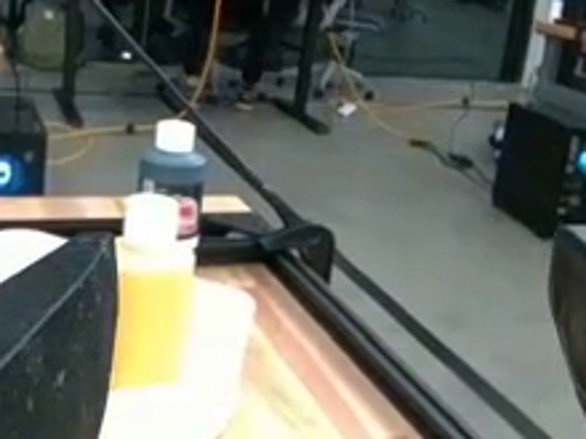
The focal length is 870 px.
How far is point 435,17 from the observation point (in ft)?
18.530

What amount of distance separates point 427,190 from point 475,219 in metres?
0.376

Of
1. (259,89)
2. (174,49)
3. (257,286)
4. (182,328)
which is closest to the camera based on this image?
(182,328)

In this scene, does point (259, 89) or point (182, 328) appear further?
point (259, 89)

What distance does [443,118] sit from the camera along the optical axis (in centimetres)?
540.8

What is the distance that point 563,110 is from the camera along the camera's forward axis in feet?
11.833

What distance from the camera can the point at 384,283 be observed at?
10.252ft

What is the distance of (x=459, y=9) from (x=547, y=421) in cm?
382.7

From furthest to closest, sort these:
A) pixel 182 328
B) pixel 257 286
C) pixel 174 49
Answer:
pixel 174 49, pixel 257 286, pixel 182 328

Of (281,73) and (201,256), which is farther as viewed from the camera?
(281,73)

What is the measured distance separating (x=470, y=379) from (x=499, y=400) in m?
0.108

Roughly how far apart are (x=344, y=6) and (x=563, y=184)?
2.291 meters

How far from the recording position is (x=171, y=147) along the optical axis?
63.5 cm

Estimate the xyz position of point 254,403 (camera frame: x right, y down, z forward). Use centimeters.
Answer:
(-2.6, 12.2, 59.8)

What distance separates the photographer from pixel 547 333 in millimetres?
2895

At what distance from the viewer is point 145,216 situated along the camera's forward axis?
1.436ft

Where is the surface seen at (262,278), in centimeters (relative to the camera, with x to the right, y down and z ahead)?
(-2.8, 5.1, 79.9)

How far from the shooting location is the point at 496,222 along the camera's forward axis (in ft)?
12.827

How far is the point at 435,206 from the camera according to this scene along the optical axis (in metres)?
4.015

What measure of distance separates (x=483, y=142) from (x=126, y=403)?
4.775m

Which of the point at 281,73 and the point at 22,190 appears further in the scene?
the point at 281,73

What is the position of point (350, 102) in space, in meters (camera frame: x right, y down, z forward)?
(0.367, -0.760, 5.548)

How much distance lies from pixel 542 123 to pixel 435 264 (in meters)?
0.795
